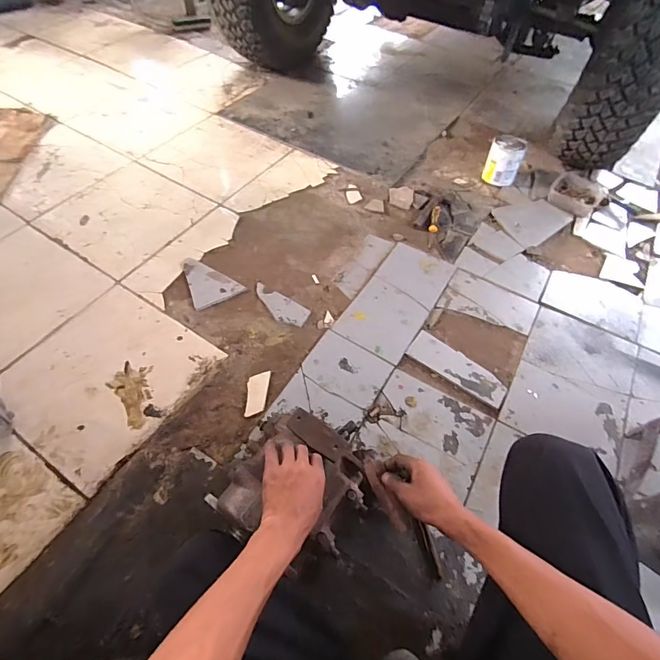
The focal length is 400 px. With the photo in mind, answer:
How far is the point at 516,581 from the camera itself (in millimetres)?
425

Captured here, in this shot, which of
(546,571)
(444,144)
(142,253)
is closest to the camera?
(546,571)

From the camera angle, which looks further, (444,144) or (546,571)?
(444,144)

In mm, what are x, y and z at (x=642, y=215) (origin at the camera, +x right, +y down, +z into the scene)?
(1059, -387, 1350)

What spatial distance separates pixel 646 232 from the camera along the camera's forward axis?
4.246ft

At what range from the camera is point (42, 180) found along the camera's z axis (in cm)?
130.9

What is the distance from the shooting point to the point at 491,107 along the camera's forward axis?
1.70 metres

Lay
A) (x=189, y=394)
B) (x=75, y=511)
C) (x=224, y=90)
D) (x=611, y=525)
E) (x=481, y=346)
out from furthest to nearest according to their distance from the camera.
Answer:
(x=224, y=90) → (x=481, y=346) → (x=189, y=394) → (x=75, y=511) → (x=611, y=525)

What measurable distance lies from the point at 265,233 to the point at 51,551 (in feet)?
2.96

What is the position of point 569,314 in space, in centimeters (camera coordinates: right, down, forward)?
(64.0, -4.1, 106.6)

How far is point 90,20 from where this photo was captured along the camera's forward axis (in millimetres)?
2037

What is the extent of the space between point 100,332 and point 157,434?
0.32m

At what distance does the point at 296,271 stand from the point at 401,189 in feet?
1.67

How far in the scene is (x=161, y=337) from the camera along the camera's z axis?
0.99m

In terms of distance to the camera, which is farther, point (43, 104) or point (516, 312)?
point (43, 104)

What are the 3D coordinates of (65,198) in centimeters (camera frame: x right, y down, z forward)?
(-84.1, -41.8, 127.0)

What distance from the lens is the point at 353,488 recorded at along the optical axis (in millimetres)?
669

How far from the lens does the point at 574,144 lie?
1270 millimetres

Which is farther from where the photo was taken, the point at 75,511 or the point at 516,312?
the point at 516,312

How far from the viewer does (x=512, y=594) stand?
0.43m

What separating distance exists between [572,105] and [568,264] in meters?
0.46

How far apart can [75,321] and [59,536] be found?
50.4 centimetres

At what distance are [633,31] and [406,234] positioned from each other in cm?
72.7
